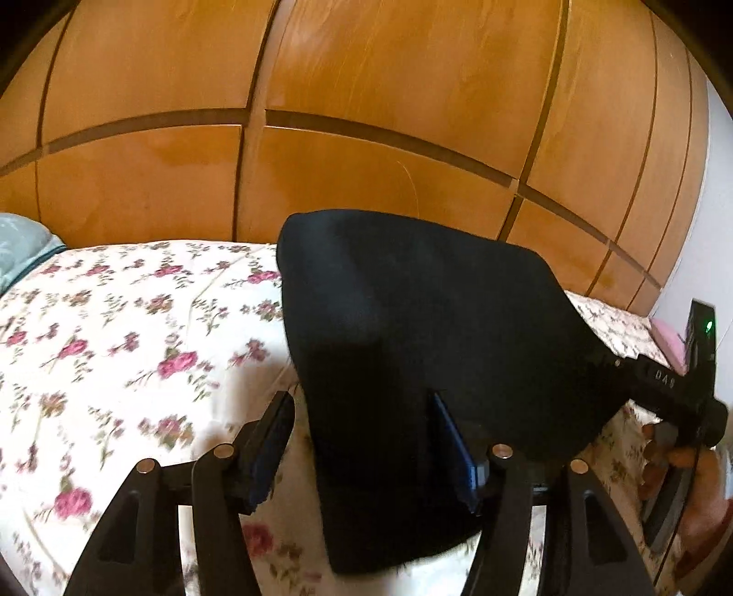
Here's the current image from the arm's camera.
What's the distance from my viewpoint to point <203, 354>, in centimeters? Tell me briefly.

I'd estimate 16.7 centimetres.

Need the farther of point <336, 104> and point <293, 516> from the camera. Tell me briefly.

I think point <336, 104>.

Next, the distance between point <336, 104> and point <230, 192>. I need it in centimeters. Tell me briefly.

Best guess: 14.9 centimetres.

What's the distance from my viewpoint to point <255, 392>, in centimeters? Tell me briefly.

Point <255, 392> sits about 15.9 centimetres away.

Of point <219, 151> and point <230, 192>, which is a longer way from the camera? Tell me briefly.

point <230, 192>

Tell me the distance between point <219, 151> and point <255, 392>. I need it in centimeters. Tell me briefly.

23.9 centimetres or so.

